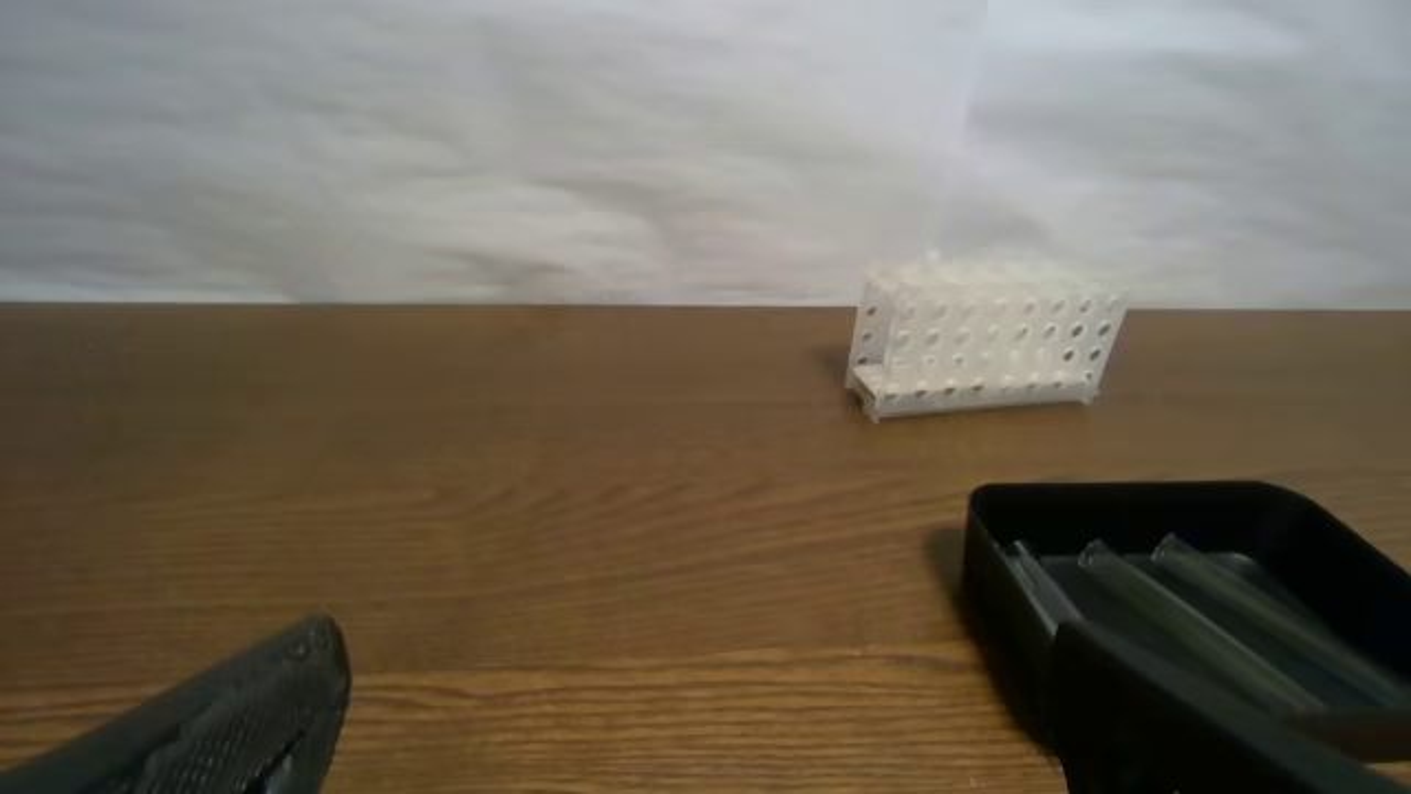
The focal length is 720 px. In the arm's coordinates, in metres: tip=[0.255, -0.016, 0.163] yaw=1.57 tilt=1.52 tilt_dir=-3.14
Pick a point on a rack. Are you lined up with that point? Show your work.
Rack: pixel (984, 338)
Going straight down, the gripper lands: below the image
Error right in the image ≈ 0.185 m
Error up in the image ≈ 0.365 m
Image right, in the arm's axes = (cos(yaw), sin(yaw)) = (cos(1.57), sin(1.57)) = (0.001, 1.000)
Image up, in the arm's axes = (-sin(yaw), cos(yaw)) = (-1.000, 0.001)
Move = error right · image right + error up · image up = 0.185 · (0.001, 1.000) + 0.365 · (-1.000, 0.001) = (-0.365, 0.185) m
Target = tip + move = (0.255, -0.016) + (-0.365, 0.185) = (-0.110, 0.169) m
Distance to move = √((-0.365)² + 0.185²) = 0.409 m
Lined up (within 0.02 m)? 0.409 ≥ 0.02, so no
